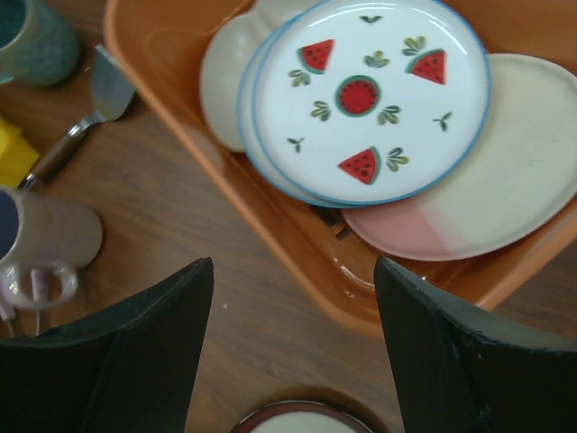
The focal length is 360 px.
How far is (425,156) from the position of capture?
29.5 cm

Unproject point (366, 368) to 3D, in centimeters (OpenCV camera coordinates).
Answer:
(7.4, 15.3, 36.8)

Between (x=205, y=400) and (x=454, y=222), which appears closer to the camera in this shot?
(x=454, y=222)

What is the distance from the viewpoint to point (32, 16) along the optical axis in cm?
43.0

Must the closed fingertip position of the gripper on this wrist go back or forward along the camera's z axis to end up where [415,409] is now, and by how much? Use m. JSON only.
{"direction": "back", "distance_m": 0.050}

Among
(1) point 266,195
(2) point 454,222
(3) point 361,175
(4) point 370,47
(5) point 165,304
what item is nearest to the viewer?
(5) point 165,304

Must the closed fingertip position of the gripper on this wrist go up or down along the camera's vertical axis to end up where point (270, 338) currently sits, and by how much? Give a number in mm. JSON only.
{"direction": "down", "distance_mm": 111}

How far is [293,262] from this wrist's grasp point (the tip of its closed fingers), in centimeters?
8.2

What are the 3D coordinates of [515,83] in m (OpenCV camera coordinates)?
(0.185, -0.117, 0.296)

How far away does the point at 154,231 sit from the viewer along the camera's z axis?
0.44 metres

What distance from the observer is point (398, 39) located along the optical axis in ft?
1.05

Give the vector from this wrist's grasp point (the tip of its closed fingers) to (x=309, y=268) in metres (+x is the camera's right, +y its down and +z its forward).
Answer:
(0.012, 0.016, 0.112)

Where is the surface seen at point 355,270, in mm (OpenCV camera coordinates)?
(62, 50, 367)

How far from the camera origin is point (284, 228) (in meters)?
0.32

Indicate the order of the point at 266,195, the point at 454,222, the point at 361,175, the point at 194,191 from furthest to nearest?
the point at 194,191 → the point at 266,195 → the point at 361,175 → the point at 454,222

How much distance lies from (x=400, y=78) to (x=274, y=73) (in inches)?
4.61

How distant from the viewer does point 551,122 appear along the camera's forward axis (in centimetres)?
26.5

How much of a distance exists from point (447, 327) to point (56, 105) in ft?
1.97

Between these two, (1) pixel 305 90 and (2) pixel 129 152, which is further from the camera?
(2) pixel 129 152

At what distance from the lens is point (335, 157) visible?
31.5cm

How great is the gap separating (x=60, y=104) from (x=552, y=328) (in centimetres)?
66.7

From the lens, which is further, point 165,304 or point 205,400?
point 205,400

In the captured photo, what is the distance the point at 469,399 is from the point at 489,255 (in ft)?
0.76

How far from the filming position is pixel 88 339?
6.4cm

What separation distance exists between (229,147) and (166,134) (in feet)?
0.46

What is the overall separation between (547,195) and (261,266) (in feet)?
0.91

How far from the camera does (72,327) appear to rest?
0.252ft
